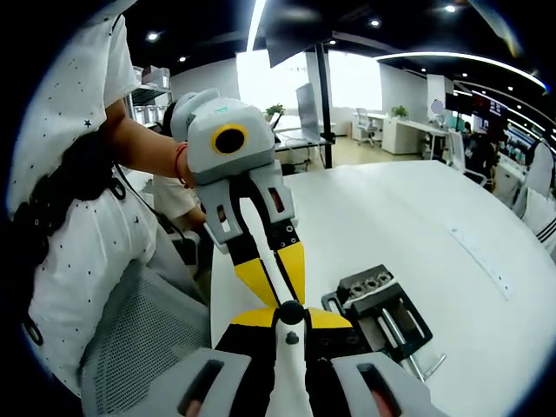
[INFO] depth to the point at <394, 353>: 15.7 centimeters
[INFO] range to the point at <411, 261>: 30.5 centimeters
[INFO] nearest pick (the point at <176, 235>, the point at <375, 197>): The point at <375, 197>
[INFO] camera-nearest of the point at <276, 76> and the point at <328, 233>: The point at <328, 233>
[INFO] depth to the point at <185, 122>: 12.7 centimeters
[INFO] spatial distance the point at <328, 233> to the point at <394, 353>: 28.8 centimeters
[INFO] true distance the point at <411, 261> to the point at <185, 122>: 41.9 centimeters
